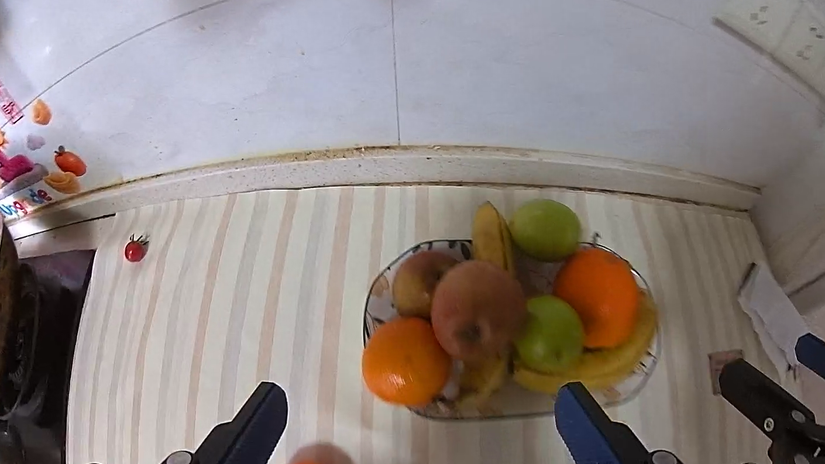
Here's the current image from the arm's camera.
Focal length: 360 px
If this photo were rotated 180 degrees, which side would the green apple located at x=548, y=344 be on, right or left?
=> left
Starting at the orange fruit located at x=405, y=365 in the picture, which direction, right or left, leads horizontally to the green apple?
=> right
